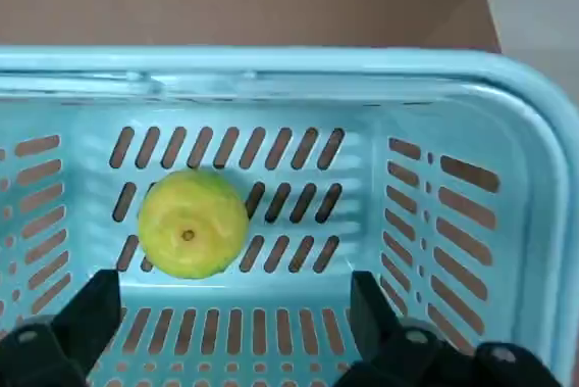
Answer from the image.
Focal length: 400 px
* **Euclidean distance to the green apple from fingertips (centimeters):** 13
